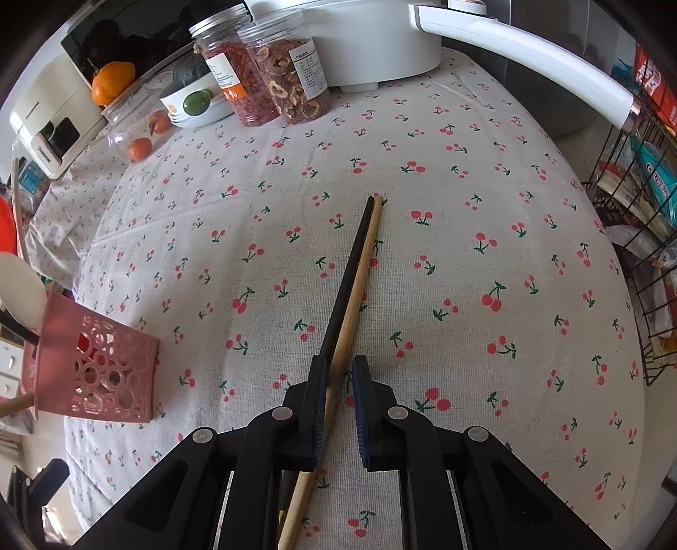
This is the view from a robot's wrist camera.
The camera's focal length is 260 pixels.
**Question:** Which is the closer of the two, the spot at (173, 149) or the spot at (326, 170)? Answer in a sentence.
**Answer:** Between the spot at (173, 149) and the spot at (326, 170), the one closer to the camera is the spot at (326, 170).

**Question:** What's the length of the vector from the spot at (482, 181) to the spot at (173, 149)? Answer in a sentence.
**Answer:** The direct distance between the spot at (482, 181) and the spot at (173, 149) works out to 14.5 inches.

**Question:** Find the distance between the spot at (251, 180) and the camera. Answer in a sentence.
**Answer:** Along the camera's viewing axis, the spot at (251, 180) is 7.7 inches out.

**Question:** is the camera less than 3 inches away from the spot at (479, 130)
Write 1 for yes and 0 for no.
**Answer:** 0

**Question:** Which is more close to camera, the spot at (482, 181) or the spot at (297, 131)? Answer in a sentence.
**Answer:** Out of the spot at (482, 181) and the spot at (297, 131), closest to the camera is the spot at (482, 181).

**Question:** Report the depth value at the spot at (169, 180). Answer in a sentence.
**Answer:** The picture puts the spot at (169, 180) at a depth of 9.1 inches.

